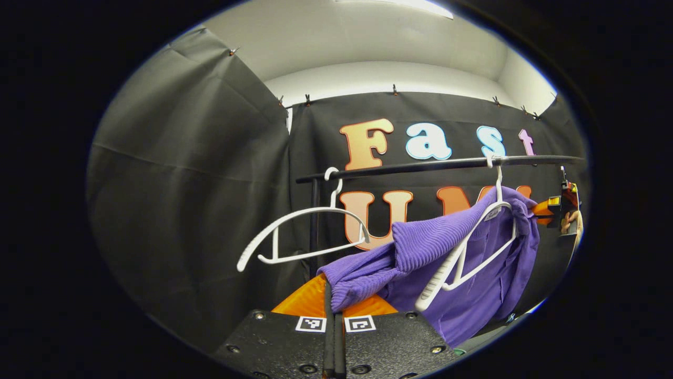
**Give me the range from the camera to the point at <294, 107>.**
About 0.986 m from the camera.

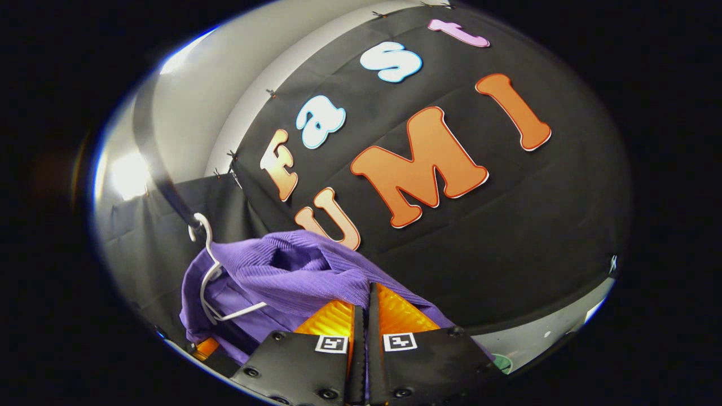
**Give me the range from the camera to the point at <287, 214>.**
About 0.850 m from the camera.

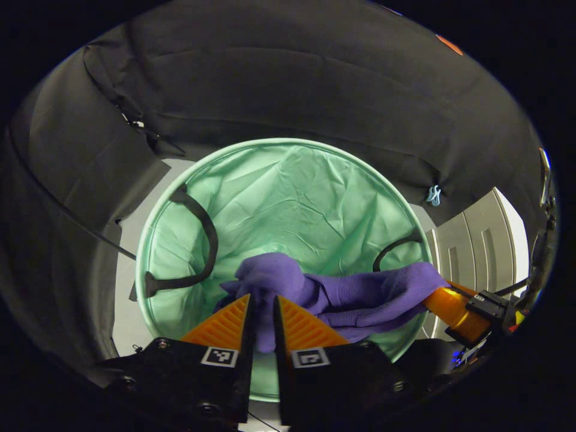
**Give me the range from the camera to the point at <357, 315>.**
About 0.145 m from the camera.

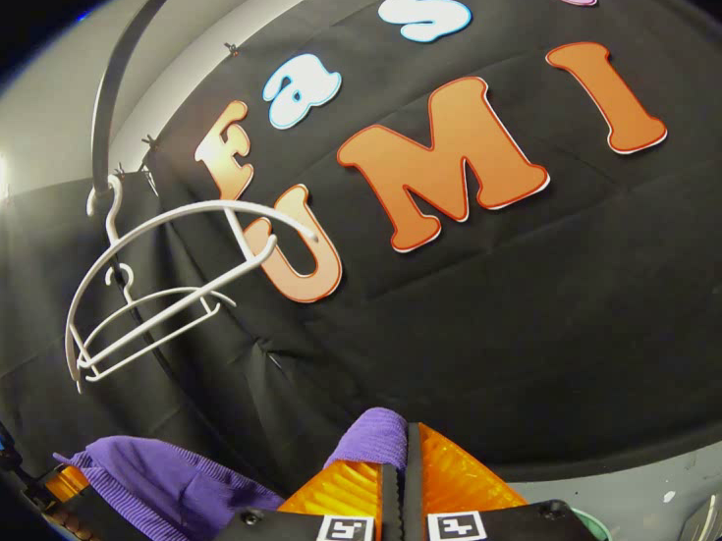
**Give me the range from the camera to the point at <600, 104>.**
About 0.425 m from the camera.

